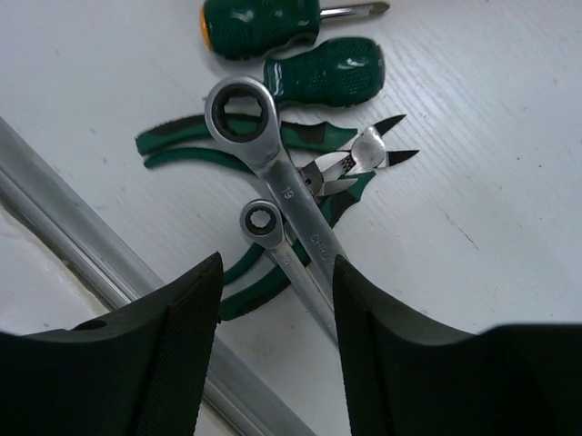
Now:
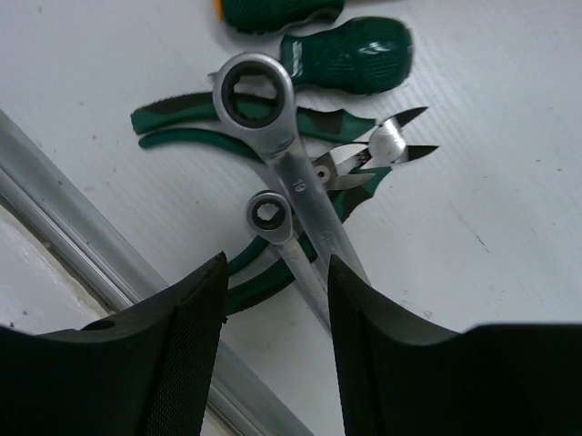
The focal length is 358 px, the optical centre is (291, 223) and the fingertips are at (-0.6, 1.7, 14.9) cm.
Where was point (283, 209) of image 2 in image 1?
[274, 215]
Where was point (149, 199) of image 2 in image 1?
[155, 214]
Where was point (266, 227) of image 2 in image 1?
[259, 233]
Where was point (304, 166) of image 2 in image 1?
[290, 175]
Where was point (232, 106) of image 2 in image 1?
[222, 124]
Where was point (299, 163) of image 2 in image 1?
[286, 172]
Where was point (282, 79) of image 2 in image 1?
[265, 97]
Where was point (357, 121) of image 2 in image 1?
[340, 131]
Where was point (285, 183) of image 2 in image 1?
[274, 192]
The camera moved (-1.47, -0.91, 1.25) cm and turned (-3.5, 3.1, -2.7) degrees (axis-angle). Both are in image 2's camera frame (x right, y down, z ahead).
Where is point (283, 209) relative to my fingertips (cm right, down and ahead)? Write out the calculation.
In image 1: (274, 215)
Lens distortion: small
With the camera's turn undone = (274, 215) rotated by (3.5, -3.1, 2.7) degrees = (255, 192)
Disparity in x = 255 − 283 = -28 px
Pixels from centre = 255 − 291 = -36 px
Depth = (focal length × move right − pixels from centre × move ahead) ÷ disparity = (358 × (-1.47) − (-36) × 1.25) ÷ (-28) = (-526.26 − (-45)) ÷ (-28) = -481.26 ÷ (-28) = 17.2 cm
Right of the camera = (x − centre x) × depth ÷ focal length = (283 − 291) × 17.2 ÷ 358 = -0.4 cm
Down from the camera = (y − centre y) × depth ÷ focal length = (209 − 223) × 17.2 ÷ 358 = -0.7 cm
Offset = (right, down, depth) − fingertips = (-0.4, -0.7, 17.2) − (-0.6, 1.7, 14.9) = (0.2, -2.4, 2.3) cm
Between the fingers? no
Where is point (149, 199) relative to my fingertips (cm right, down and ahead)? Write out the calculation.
In image 1: (155, 214)
Lens distortion: small
With the camera's turn undone = (155, 214) rotated by (3.5, -3.1, 2.7) degrees = (133, 185)
Disparity in x = 133 − 149 = -16 px
Pixels from centre = 133 − 291 = -158 px
Depth = (focal length × move right − pixels from centre × move ahead) ÷ disparity = (358 × (-1.47) − (-158) × 1.25) ÷ (-16) = (-526.26 − (-197.5)) ÷ (-16) = -328.76 ÷ (-16) = 20.5 cm
Right of the camera = (x − centre x) × depth ÷ focal length = (149 − 291) × 20.5 ÷ 358 = -8.1 cm
Down from the camera = (y − centre y) × depth ÷ focal length = (199 − 223) × 20.5 ÷ 358 = -1.4 cm
Offset = (right, down, depth) − fingertips = (-8.1, -1.4, 20.5) − (-0.6, 1.7, 14.9) = (-7.5, -3.1, 5.6) cm
Between the fingers? no
